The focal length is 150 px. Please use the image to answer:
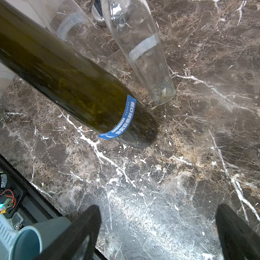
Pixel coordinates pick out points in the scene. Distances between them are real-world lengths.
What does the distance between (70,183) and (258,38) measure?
527 millimetres

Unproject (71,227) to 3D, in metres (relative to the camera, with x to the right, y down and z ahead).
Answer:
(-0.028, 0.045, 0.080)

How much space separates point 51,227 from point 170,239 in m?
0.226

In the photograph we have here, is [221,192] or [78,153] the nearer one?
[221,192]

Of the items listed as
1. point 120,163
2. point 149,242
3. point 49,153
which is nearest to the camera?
point 149,242

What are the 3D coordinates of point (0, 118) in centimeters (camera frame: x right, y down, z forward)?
(-42.1, -3.5, 58.2)

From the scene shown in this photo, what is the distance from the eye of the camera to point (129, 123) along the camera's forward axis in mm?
207

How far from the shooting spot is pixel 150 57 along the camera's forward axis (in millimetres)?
209

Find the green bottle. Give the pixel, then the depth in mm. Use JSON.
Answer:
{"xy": [58, 74], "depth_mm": 149}

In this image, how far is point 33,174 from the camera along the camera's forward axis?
447 millimetres

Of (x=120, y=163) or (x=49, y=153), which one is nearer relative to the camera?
(x=120, y=163)

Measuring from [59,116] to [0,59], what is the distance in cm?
33.6

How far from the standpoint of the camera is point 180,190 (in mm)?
263

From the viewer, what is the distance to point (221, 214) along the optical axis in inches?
3.15

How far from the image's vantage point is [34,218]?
0.402 m

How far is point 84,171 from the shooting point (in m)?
0.374

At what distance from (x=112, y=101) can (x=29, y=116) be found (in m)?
0.447

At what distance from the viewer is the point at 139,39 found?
7.22 inches
